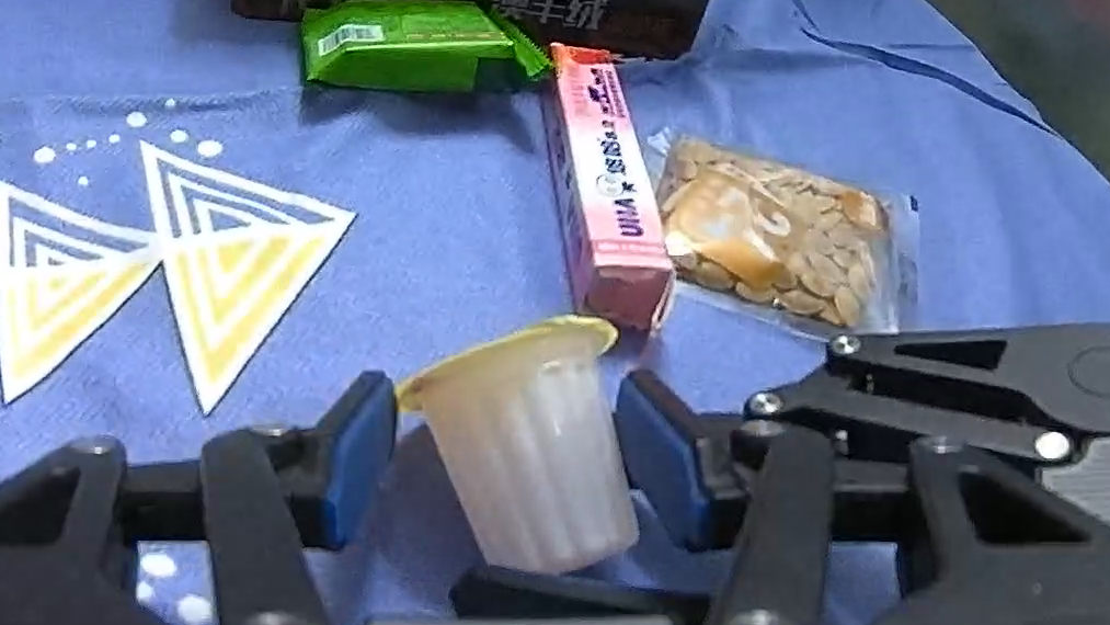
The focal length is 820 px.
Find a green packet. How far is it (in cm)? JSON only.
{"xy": [411, 45], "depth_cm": 26.3}
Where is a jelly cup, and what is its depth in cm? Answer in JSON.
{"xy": [526, 466], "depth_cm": 13.9}
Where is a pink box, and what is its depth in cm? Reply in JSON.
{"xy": [609, 192], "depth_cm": 23.0}
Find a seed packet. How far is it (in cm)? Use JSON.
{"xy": [785, 236], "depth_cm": 25.6}
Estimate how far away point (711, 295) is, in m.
0.24
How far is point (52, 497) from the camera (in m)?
0.08
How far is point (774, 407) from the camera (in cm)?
16.0
